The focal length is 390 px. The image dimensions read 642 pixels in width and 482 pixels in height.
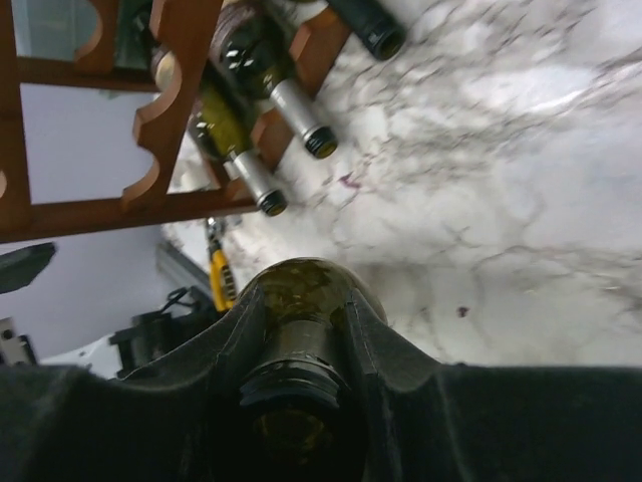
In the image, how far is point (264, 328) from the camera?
12.0cm

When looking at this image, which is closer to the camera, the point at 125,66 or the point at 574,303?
the point at 574,303

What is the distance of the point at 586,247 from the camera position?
0.708 ft

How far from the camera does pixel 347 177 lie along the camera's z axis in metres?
0.353

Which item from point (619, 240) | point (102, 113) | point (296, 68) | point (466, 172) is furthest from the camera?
point (102, 113)

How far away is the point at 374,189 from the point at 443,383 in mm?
305

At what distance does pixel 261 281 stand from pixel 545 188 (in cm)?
17.4

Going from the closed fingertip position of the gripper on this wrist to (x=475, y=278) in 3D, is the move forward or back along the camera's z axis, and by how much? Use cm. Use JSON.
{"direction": "forward", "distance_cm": 12.3}

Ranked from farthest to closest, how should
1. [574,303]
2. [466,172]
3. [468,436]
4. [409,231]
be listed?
[409,231] > [466,172] > [574,303] > [468,436]

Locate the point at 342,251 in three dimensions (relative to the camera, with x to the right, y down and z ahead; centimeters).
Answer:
(1.8, 0.7, 37.5)

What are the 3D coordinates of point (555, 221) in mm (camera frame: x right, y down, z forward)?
(134, -13, 226)

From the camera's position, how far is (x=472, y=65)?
24.8 centimetres

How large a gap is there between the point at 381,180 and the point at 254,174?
14.1 cm

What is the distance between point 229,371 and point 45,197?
76.1cm

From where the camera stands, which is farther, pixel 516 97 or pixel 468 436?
pixel 516 97

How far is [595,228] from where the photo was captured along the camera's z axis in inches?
8.30

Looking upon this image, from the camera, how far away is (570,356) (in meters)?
0.232

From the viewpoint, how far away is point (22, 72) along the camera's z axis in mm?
422

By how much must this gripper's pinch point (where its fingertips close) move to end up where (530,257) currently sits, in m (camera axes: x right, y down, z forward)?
(0.133, -0.011, 0.091)

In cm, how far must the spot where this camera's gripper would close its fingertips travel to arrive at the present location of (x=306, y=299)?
0.2

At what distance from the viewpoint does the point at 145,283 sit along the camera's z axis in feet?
2.738

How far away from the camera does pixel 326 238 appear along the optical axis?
15.34 inches

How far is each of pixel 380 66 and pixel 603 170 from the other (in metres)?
0.175

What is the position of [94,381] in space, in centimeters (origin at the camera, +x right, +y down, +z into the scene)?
(-2.2, 1.3, 3.7)

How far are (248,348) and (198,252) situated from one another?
1.972ft

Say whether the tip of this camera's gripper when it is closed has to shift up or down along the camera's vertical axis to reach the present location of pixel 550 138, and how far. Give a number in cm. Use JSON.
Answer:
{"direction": "up", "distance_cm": 7.9}

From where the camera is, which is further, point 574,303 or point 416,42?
point 416,42
